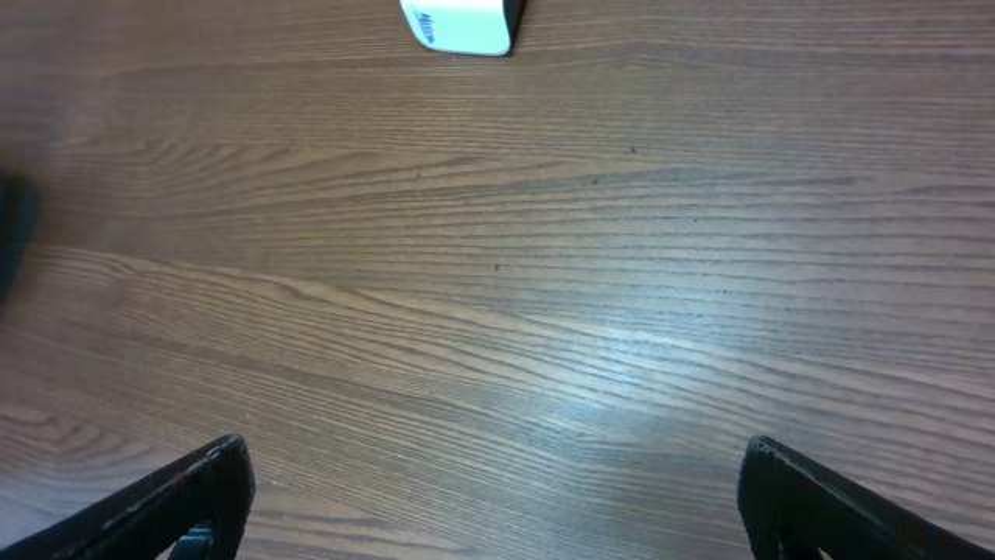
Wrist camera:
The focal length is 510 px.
**My camera shows the white scanner; should I move up or down in this frame to point straight at it?**
Up

**quick check: the white scanner left or right of the tool tip**
Left

**What's the depth to the white scanner in cm?**
39.8 centimetres

